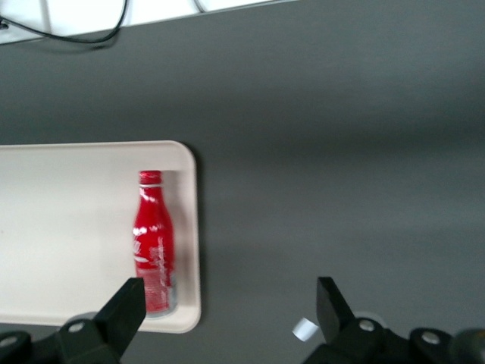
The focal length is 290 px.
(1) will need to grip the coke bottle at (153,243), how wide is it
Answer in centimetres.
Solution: Roughly 5.0 cm.
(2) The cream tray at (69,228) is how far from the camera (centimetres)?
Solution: Roughly 43.2 cm.
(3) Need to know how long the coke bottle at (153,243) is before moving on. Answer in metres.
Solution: Roughly 0.189 m.
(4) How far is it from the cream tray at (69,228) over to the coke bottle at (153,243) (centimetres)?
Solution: Roughly 15.3 cm.
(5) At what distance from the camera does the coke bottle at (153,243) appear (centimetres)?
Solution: Roughly 38.0 cm.
